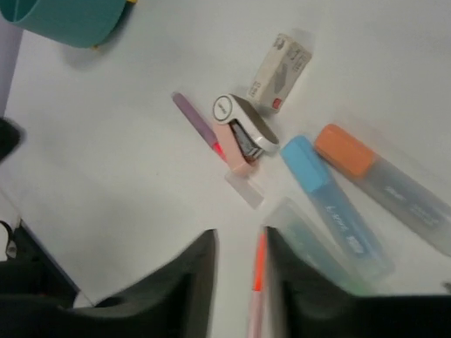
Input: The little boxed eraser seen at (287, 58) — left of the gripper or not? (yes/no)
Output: No.
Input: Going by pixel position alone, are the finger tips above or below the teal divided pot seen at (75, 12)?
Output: The finger tips appear below the teal divided pot seen at (75, 12) in the photo.
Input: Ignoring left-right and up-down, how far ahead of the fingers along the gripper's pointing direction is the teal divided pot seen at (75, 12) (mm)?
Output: That'd be 300 millimeters.
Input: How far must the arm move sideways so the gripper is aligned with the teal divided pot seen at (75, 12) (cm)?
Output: 18.3 centimeters to the left, more or less.
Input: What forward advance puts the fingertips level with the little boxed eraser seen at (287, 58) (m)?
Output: Estimated 0.155 meters.
